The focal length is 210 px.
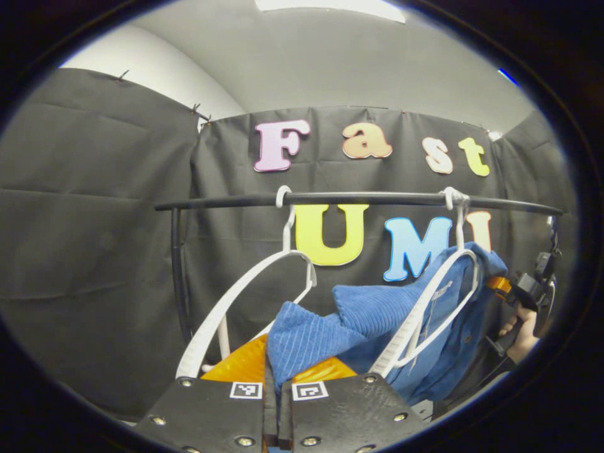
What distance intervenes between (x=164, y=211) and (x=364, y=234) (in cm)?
96.8

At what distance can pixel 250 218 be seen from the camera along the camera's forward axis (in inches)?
36.72

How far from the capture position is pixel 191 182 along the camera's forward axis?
97.5 centimetres

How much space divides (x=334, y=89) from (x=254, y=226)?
248.2 centimetres

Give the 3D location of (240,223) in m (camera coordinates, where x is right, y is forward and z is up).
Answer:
(-0.294, 0.934, 0.016)

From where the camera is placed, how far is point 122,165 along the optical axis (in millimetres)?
577

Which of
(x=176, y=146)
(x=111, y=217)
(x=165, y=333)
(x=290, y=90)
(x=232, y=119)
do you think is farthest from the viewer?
(x=290, y=90)

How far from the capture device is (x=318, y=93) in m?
2.182

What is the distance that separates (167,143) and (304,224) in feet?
2.954

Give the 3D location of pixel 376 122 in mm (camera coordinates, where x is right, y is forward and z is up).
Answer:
(436, 928, 652)

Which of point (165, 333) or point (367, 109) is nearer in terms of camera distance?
point (165, 333)

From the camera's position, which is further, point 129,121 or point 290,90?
point 290,90

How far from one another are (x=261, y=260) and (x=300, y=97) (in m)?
2.637

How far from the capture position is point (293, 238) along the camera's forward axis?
940 mm

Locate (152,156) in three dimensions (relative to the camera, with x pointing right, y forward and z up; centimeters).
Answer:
(-72.7, 73.8, 41.0)

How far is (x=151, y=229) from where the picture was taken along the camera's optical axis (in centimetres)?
71.9

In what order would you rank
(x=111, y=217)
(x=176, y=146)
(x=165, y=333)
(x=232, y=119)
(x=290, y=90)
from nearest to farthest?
(x=111, y=217) < (x=165, y=333) < (x=176, y=146) < (x=232, y=119) < (x=290, y=90)

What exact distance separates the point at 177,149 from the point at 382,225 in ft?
3.878

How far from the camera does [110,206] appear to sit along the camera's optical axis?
52.5 cm

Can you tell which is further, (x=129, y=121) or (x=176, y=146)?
(x=176, y=146)

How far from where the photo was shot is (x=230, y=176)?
0.970m

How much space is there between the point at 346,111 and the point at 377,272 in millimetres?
1003

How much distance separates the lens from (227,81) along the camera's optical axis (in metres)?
1.824
